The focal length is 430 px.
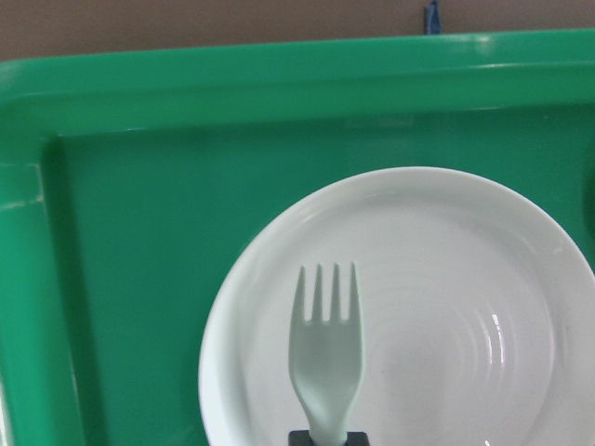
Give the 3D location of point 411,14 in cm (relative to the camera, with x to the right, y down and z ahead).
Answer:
(5.2, -9.7, 19.8)

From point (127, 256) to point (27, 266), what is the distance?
3.9cm

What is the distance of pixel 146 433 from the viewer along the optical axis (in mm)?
204

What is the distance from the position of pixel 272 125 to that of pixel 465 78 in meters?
0.083

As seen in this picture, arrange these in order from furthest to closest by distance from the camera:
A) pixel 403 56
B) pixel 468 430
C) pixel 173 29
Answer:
1. pixel 468 430
2. pixel 173 29
3. pixel 403 56

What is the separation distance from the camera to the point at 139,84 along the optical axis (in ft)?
0.516

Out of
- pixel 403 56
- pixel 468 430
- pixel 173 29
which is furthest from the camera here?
pixel 468 430

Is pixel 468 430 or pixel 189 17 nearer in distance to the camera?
pixel 189 17

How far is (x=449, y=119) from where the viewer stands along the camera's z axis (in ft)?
0.658

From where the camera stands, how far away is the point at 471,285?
205mm

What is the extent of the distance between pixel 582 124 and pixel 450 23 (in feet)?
0.262

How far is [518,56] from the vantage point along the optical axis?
0.167 metres

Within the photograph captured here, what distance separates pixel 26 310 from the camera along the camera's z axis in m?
0.175

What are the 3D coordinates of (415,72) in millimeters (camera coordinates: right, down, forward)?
(45, -58, 165)

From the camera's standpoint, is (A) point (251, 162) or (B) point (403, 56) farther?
(A) point (251, 162)

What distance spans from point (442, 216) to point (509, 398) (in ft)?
0.317

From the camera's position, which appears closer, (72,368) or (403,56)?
(403,56)

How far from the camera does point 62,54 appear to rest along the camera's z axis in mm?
187

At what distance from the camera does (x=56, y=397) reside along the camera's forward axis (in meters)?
0.185

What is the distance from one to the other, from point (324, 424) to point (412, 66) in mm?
131

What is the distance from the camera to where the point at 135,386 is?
0.202 metres

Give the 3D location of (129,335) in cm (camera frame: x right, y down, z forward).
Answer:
(-7.7, 5.1, 19.9)
